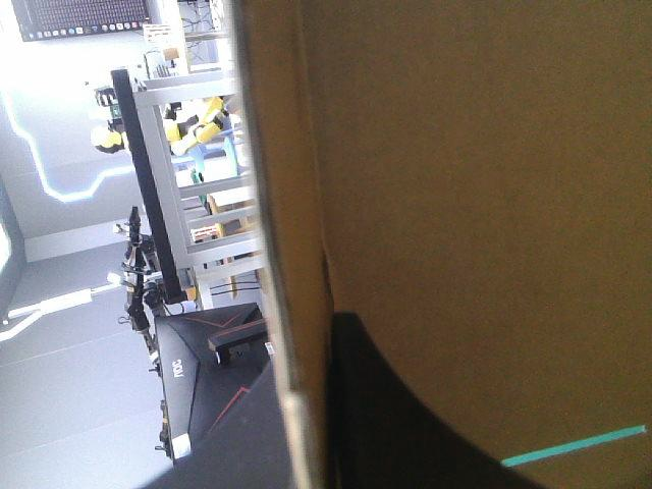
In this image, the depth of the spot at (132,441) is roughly 2362mm.
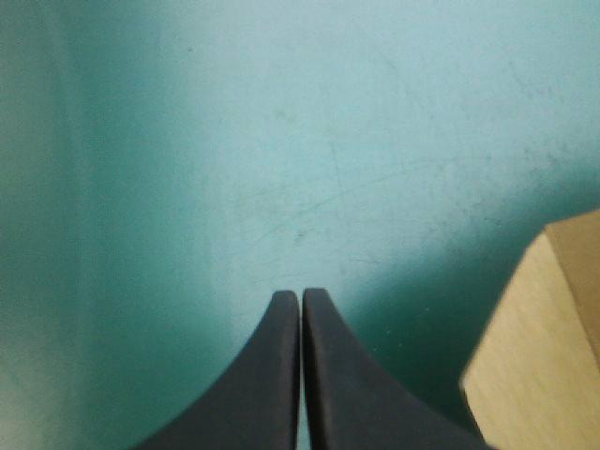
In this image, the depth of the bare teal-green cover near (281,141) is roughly 301mm.
